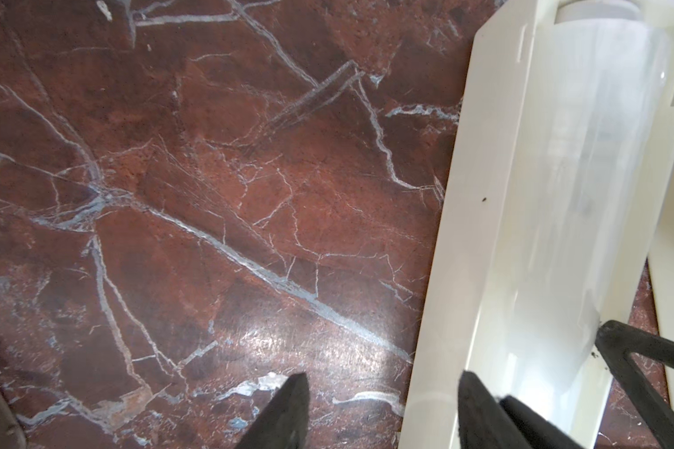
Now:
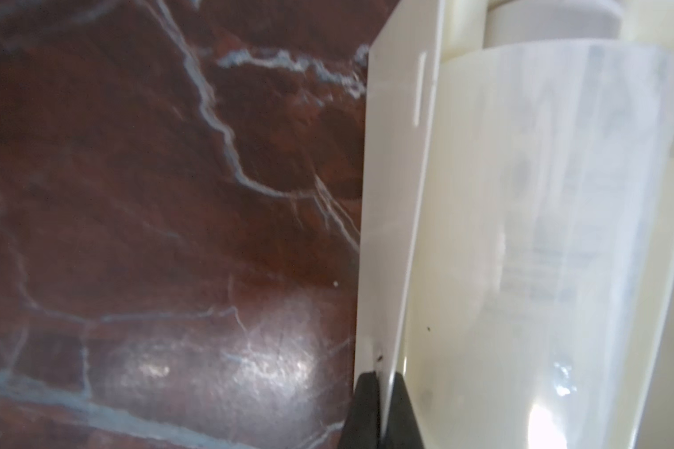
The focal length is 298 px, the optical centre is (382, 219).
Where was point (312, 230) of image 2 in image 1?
[431, 209]
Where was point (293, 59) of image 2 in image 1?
[424, 108]
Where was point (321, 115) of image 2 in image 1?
[439, 139]
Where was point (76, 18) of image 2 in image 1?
[326, 102]
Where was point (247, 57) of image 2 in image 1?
[400, 110]
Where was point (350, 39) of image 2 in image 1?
[457, 93]
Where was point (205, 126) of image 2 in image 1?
[378, 150]
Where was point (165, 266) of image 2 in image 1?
[354, 227]
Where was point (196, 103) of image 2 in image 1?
[374, 138]
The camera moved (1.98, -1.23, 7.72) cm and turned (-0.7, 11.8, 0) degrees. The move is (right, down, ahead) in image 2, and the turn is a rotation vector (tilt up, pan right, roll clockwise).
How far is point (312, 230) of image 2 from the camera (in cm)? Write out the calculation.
Same point in image 1: (431, 209)
Lens distortion: small
Without the rotation = (431, 209) rotated by (0.7, -11.8, 0) degrees = (369, 205)
Shift in x = 369 - 312 = 57 px
Pixels from centre = 369 - 382 = -13 px
Depth = (focal length * move right - pixels from centre * move ahead) / shift = (298 * 1.98 - (-13) * 7.72) / 57 = (590.04 - (-100.36)) / 57 = 690.4 / 57 = 12.1 cm
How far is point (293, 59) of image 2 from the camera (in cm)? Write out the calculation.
Same point in image 1: (424, 108)
Lens distortion: small, but non-square pixels can throw off triangulation
Depth ≈ 10.7 cm
